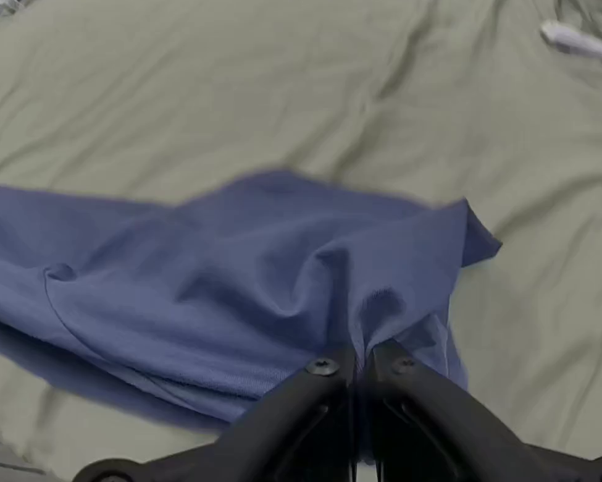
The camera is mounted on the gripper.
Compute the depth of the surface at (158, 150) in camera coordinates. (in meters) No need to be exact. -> 0.28 m
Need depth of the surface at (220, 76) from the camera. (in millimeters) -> 327 mm
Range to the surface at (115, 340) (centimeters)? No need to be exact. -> 17 cm
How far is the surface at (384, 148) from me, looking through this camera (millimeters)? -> 265 mm
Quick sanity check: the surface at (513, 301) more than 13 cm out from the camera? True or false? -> true
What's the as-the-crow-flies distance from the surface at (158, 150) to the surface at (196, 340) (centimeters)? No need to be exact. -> 18 cm
